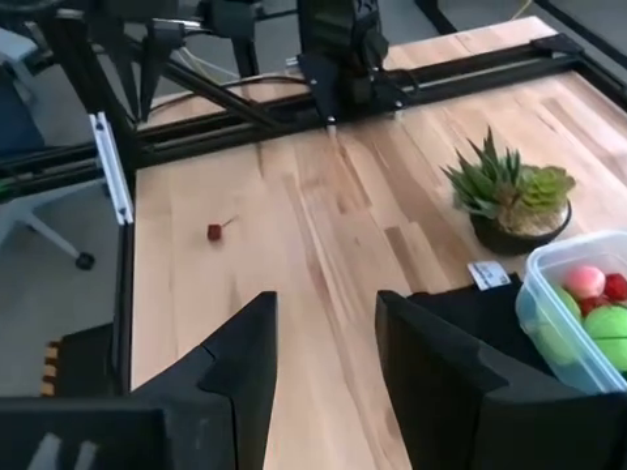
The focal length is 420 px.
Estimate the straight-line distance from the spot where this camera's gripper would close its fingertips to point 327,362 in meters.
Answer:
0.34

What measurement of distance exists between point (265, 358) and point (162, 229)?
51.4 cm

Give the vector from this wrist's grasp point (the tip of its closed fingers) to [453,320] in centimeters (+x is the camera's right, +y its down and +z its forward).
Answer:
(13.5, 6.7, 32.3)

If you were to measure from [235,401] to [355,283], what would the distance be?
17.07 inches

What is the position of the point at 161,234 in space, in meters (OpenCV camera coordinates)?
(-0.203, -0.001, 0.553)

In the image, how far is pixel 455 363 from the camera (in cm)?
6.8

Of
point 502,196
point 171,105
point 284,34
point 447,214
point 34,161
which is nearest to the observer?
point 502,196

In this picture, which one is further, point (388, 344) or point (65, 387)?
point (65, 387)

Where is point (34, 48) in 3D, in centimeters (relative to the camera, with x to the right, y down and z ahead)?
(-83.6, -55.8, 121.4)

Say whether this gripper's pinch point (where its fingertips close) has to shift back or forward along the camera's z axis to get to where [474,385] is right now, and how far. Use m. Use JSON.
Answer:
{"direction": "back", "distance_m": 0.048}

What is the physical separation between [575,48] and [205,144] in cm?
62.8

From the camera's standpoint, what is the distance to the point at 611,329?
0.35 metres

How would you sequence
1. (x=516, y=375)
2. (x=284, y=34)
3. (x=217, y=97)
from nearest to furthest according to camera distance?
(x=516, y=375) → (x=217, y=97) → (x=284, y=34)

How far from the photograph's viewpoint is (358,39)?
0.57 metres

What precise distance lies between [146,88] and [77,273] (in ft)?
4.80

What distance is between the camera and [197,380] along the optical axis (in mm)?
61

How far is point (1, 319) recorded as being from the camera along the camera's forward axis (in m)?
1.45

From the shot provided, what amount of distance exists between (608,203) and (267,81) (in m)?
0.56

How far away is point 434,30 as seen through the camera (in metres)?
2.59

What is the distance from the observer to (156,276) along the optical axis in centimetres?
51.1

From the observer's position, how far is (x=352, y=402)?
15.99 inches

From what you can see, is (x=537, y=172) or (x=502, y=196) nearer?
(x=502, y=196)

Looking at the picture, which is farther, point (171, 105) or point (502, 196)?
point (171, 105)

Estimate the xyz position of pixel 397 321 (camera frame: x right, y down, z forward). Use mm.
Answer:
(17, 18, 88)

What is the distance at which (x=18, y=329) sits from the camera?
141.9cm

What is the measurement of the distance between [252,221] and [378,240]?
0.17m

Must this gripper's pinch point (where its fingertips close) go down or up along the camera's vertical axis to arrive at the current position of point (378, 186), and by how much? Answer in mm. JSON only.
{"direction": "up", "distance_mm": 85}
